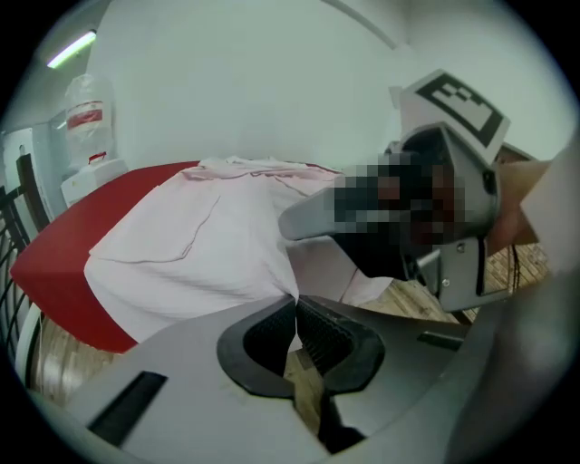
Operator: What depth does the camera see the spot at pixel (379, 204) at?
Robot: That's 6.4 centimeters.
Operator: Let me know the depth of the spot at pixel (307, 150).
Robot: About 85.8 centimeters from the camera.
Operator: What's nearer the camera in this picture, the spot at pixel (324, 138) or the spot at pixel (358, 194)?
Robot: The spot at pixel (358, 194) is closest.
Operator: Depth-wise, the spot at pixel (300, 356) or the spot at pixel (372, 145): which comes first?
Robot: That would be the spot at pixel (300, 356).
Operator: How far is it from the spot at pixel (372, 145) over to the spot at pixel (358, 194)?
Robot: Straight line: 139.1 centimeters.
